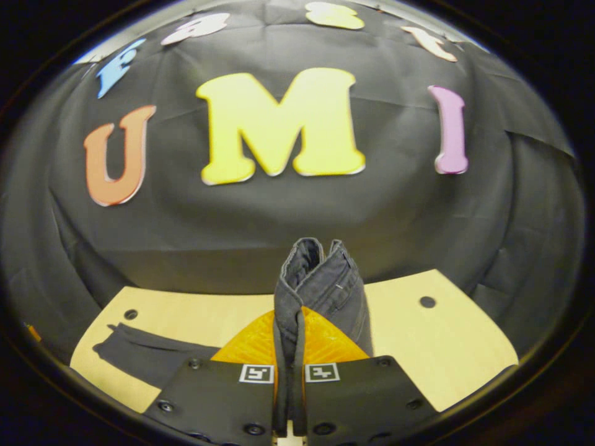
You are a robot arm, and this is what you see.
The point at column 233, row 91 is how far from the camera?
A: 13.6 inches
B: 28.6 inches
A

Straight-line distance, the point at column 447, row 238 to the point at column 369, row 254?
A: 7.3 inches
B: 4.6 inches
C: 11.6 inches
C

Camera-to-point at column 369, row 254 range?
A: 9.6 inches
B: 20.0 inches
B

I'm trying to figure out if the point at column 273, row 163 or the point at column 447, row 238 is closer to the camera. Which?
A: the point at column 273, row 163
B: the point at column 447, row 238
A

Looking at this photo, what's the depth of the point at column 251, row 97?
A: 29.1 inches
B: 3.2 inches
C: 6.7 inches
D: 14.0 inches
D

